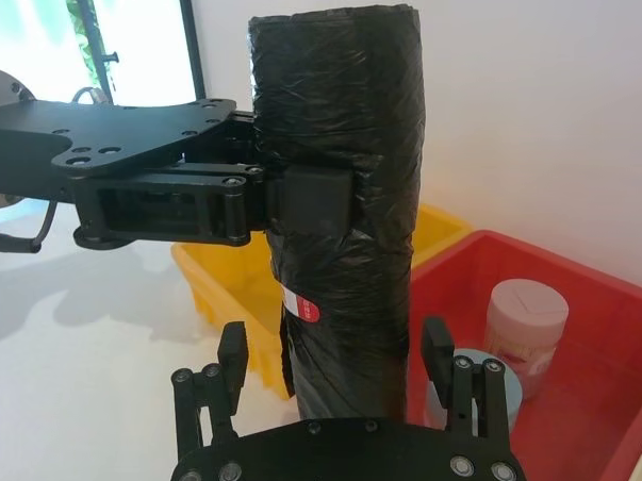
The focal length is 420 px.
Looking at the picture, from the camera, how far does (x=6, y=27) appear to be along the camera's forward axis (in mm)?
1437

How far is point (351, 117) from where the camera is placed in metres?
0.107

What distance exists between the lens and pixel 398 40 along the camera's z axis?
101 mm

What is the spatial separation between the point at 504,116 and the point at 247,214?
0.374 meters

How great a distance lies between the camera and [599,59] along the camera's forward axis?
0.335 m

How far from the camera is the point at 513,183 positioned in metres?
0.427

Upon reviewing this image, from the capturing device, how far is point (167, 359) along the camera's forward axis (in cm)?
36.8

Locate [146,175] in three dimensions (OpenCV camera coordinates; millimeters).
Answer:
(-47, -18, 112)

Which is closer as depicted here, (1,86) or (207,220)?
(207,220)

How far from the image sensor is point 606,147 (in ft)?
1.161

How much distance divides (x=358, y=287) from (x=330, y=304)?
1.1 cm

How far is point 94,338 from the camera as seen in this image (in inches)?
15.46

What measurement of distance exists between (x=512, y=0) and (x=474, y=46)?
50 millimetres

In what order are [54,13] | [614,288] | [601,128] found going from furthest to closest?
[54,13]
[601,128]
[614,288]

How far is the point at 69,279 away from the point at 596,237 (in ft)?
1.801

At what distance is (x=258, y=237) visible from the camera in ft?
1.487

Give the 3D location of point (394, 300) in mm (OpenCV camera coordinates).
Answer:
(24, 19, 137)

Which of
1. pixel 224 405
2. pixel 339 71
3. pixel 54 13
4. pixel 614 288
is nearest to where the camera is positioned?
pixel 339 71

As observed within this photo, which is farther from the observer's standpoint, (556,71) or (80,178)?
(556,71)

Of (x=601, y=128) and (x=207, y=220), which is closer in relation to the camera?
(x=207, y=220)

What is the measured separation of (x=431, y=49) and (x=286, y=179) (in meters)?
0.400

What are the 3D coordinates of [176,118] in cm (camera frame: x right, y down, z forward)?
(-5.2, -4.3, 14.8)

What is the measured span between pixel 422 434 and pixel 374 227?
0.185 feet
